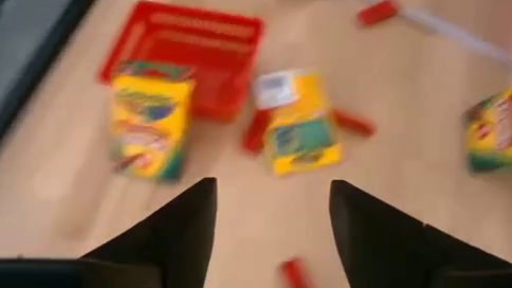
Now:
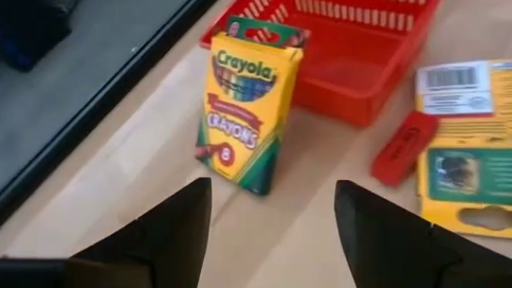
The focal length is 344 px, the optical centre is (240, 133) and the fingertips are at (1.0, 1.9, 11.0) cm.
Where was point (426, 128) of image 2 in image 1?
[266, 117]
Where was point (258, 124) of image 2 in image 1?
[166, 136]
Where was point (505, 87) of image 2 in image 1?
[300, 86]
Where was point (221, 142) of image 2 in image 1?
[137, 153]
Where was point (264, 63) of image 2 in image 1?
[164, 94]
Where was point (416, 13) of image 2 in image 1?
[244, 42]
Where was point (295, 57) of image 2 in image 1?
[188, 88]
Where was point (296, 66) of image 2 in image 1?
[190, 94]
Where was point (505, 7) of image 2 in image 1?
[290, 33]
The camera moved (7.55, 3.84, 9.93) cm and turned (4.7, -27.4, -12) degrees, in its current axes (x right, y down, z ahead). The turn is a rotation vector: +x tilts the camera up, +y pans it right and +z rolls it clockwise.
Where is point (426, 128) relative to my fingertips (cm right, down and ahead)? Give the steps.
Same point in image 1: (266, 117)
Lens distortion: small
With the camera's turn undone = (266, 117) rotated by (-4.7, 27.4, 12) degrees = (452, 172)
Shift in y = 172 - 128 = 44 px
Pixels from centre = 172 - 133 = 39 px
Depth = (focal length × move down - pixels from centre × move ahead) / shift = (344 × 3.84 - 39 × 9.93) / 44 = (1320.96 - 387.27) / 44 = 933.69 / 44 = 21.2 cm
Right of the camera = (x - centre x) × depth / focal length = (426 - 240) × 21.2 / 344 = 11.5 cm
Down from the camera = (y - centre y) × depth / focal length = (128 - 133) × 21.2 / 344 = -0.3 cm
From the fingertips = (right, down, depth) - fingertips = (11.5, -0.3, 21.2) - (1.0, 1.9, 11.0) = (10.5, -2.2, 10.2) cm
Would the fingertips close on that exact spot? no
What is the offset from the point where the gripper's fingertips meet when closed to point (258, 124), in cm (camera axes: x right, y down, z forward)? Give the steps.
Same point in image 1: (166, 136)
Lens distortion: small
With the camera's turn undone = (166, 136) rotated by (-4.7, 27.4, 12) degrees = (331, 167)
Shift in x = 331 - 258 = 73 px
Pixels from centre = 331 - 240 = 91 px
Depth = (focal length × move right - pixels from centre × move ahead) / shift = (344 × 7.55 - 91 × 9.93) / 73 = (2597.2 - 903.63) / 73 = 1693.57 / 73 = 23.2 cm
Right of the camera = (x - centre x) × depth / focal length = (258 - 240) × 23.2 / 344 = 1.2 cm
Down from the camera = (y - centre y) × depth / focal length = (124 - 133) × 23.2 / 344 = -0.6 cm
From the fingertips = (right, down, depth) - fingertips = (1.2, -0.6, 23.2) - (1.0, 1.9, 11.0) = (0.2, -2.5, 12.2) cm
Would the fingertips close on that exact spot? no
